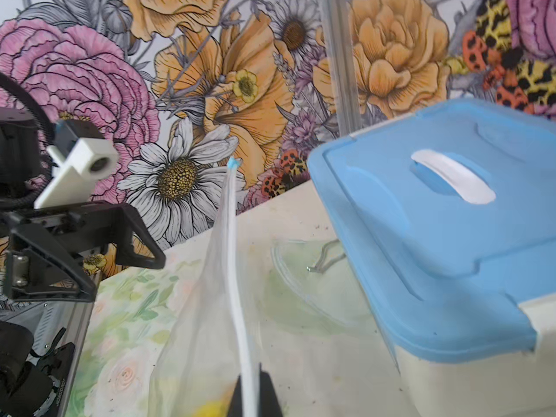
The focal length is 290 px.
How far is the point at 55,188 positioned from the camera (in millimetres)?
261

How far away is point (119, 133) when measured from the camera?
1.940 feet

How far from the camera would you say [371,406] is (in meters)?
0.326

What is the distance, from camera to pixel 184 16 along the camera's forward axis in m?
0.556

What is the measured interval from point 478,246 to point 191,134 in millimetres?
566

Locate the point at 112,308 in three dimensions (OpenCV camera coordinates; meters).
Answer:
(-0.346, 0.195, 0.576)

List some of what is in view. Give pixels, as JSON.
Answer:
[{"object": "clear plastic zip-top bag", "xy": [202, 329]}]

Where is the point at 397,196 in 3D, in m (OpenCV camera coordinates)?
(0.120, -0.010, 0.308)

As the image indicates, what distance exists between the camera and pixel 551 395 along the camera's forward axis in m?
0.273

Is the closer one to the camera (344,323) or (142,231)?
(142,231)

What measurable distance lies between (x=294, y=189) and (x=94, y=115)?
46.1 cm

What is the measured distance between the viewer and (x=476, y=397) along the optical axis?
0.258m

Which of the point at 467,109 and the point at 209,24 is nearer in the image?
the point at 467,109

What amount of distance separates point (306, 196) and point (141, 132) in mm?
389

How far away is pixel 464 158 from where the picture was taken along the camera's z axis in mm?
323

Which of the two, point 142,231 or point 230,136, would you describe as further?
point 230,136

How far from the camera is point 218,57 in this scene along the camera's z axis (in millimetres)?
605

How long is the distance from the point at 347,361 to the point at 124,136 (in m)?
0.570
